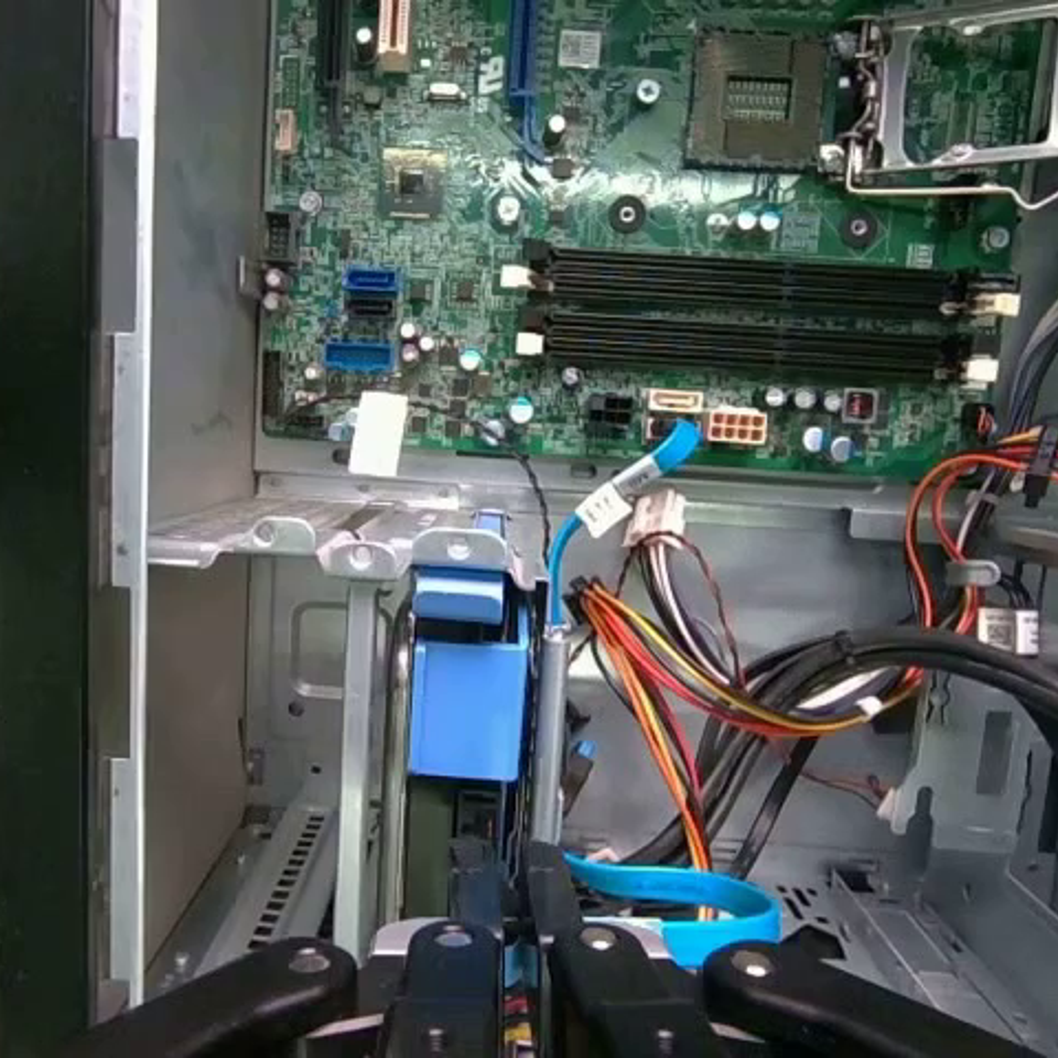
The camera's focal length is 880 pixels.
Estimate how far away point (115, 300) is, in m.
0.147
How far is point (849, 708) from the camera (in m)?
0.257
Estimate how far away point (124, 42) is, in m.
0.143
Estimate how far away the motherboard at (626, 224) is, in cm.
28.5
